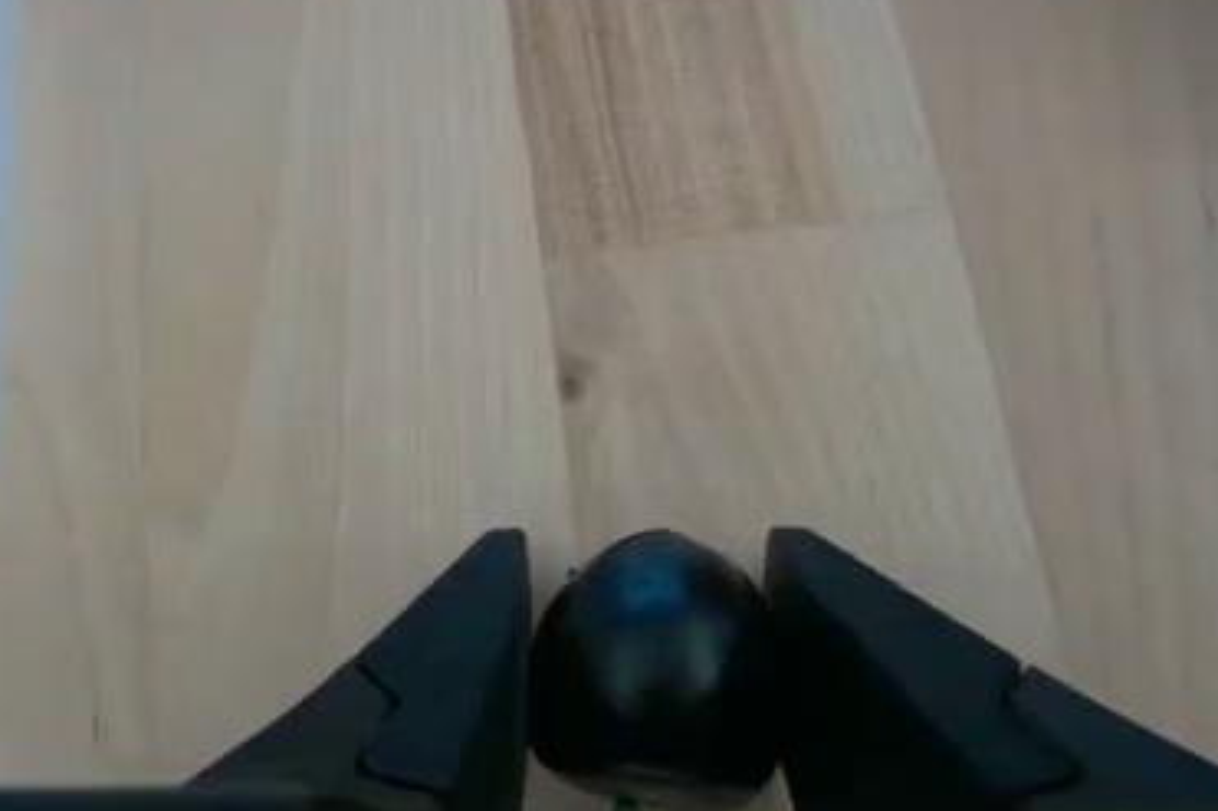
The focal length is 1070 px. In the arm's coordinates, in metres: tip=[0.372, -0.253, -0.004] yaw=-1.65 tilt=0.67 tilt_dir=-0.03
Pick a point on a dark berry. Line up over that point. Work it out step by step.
Dark berry: pixel (651, 664)
Going straight down, the gripper lands at: (619, 582)
Gap right in the image ~ 0.002 m
Gap up in the image ~ -0.010 m
Image right, in the arm's axes = (cos(yaw), sin(yaw)) = (cos(-1.65), sin(-1.65)) = (-0.079, -0.997)
Image up, in the arm's axes = (-sin(yaw), cos(yaw)) = (0.997, -0.079)
Move = gap right * image right + gap up * image up = 0.002 * (-0.079, -0.997) + (-0.010) * (0.997, -0.079) = (-0.010, -0.001) m
Target = tip + move = (0.372, -0.253) + (-0.010, -0.001) = (0.362, -0.254) m
Distance to move = sqrt((-0.010)**2 + (-0.001)**2) = 0.010 m
Lined up already (within 0.02 m)? 0.010 < 0.02, so yes
